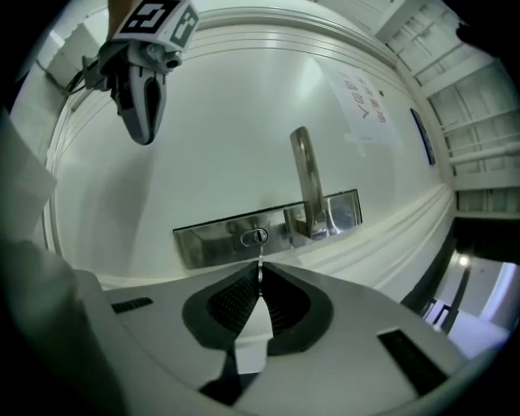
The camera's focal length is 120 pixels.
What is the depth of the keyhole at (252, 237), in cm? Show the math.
Real size: about 4.0 cm
Endpoints: (241, 241), (266, 233)
Size in pixels = sqrt((266 - 241)^2 + (241 - 233)^2) = 26 px
Depth = focal length * real size / size in pixels = 120 * 4.0 / 26 = 18.5 cm
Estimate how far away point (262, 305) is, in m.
0.15
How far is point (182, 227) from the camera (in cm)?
18.4
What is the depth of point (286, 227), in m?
0.18
